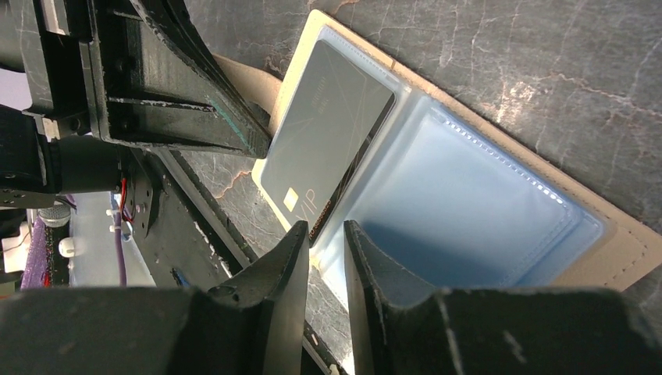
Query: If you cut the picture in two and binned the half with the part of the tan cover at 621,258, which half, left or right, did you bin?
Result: right
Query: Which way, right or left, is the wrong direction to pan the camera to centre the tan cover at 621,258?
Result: left
